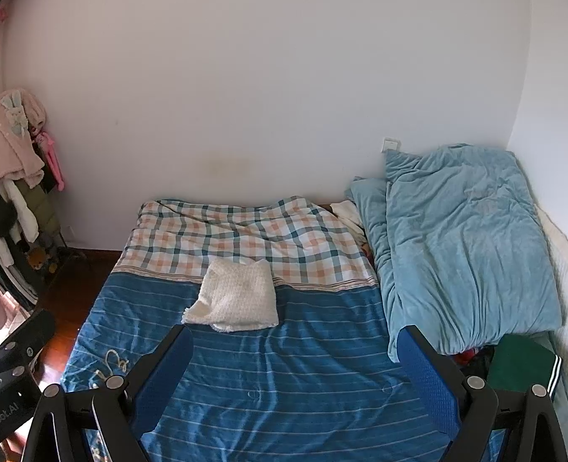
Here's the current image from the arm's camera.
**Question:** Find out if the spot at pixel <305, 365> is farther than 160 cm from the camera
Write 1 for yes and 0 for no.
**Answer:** 0

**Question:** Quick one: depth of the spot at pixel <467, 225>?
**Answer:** 102.1 cm

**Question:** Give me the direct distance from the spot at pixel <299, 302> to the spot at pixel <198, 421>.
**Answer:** 62.9 cm

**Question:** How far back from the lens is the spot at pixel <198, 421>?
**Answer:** 63.8 cm

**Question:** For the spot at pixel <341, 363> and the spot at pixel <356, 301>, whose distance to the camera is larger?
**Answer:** The spot at pixel <356, 301>

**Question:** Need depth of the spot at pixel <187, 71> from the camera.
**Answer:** 109.8 cm

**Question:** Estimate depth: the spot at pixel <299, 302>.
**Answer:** 105.8 cm

